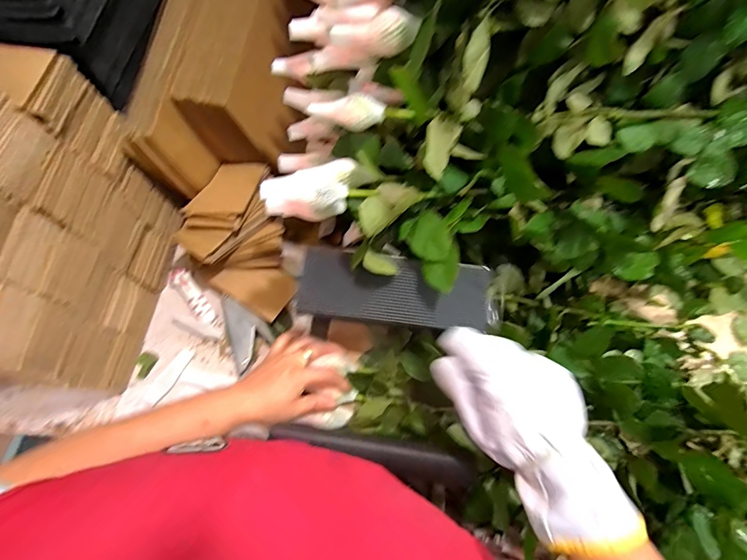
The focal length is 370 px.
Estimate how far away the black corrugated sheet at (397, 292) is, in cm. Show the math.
Edge pixels: (297, 279), (491, 304)
Actual size ≈ 21.7 cm
Size in the image = √((491 - 297)² + (304 - 279)²) = 196 px
Distance = focal length · actual size / size in the image = 370 · 21.7 / 196 = 41.0 cm
